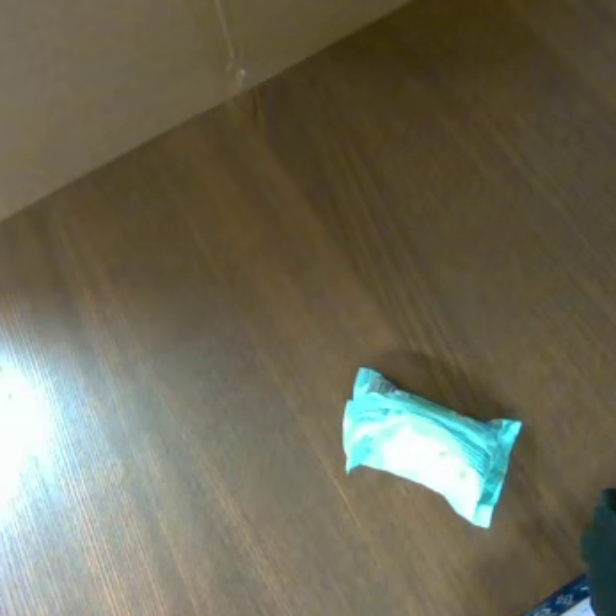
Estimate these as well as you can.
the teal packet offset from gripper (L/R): right by 0.073 meters
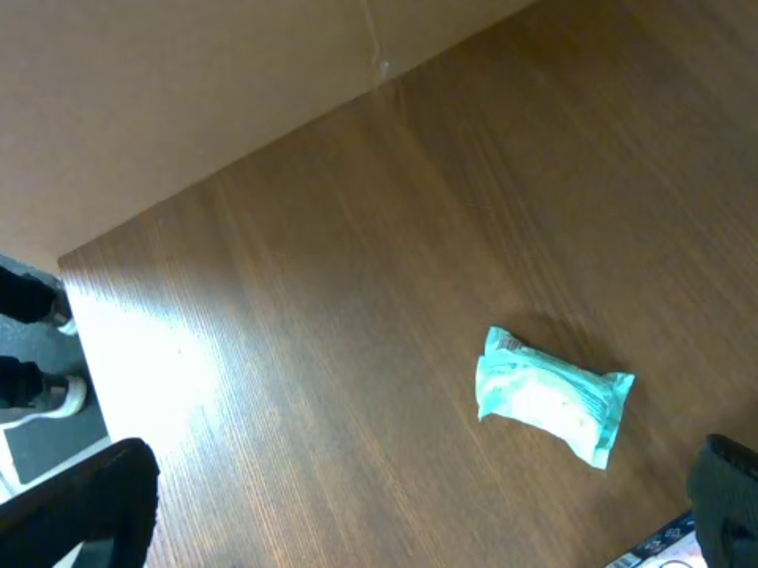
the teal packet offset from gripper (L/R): right by 0.073 meters
